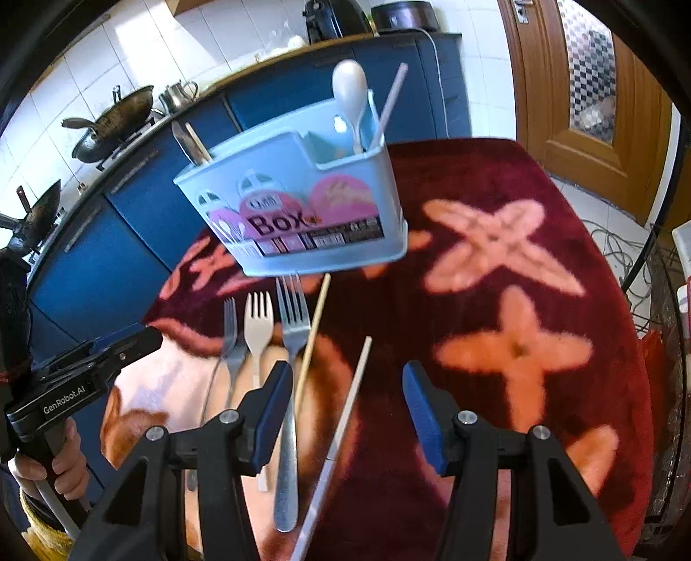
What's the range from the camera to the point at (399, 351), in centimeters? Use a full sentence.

The camera is separated from the point at (399, 351) by 17.5 centimeters.

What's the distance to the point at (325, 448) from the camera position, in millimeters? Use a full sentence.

The depth of the point at (325, 448) is 148 millimeters.

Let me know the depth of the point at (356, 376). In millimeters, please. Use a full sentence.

The point at (356, 376) lies at roughly 172 millimeters from the camera.

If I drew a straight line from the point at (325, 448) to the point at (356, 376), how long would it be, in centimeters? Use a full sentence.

The point at (325, 448) and the point at (356, 376) are 5.3 centimeters apart.

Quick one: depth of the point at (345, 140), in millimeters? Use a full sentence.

Seen from the camera, the point at (345, 140) lies at a depth of 203 millimeters.

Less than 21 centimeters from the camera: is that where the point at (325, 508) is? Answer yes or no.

Yes.

